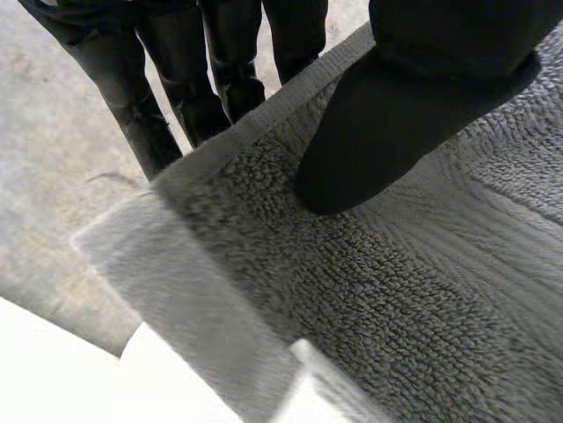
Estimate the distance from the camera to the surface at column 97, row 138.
589 millimetres
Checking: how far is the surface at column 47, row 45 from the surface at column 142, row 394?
556 millimetres
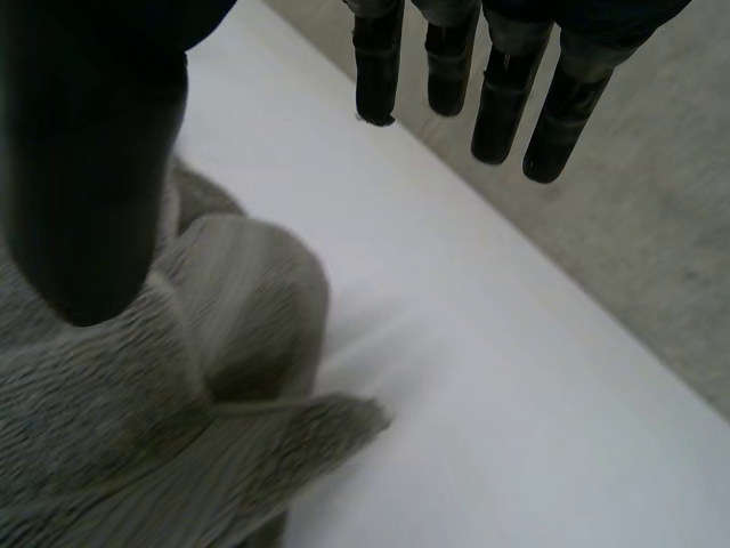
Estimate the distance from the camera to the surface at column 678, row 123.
539 millimetres
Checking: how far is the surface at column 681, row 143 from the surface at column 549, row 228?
186 millimetres
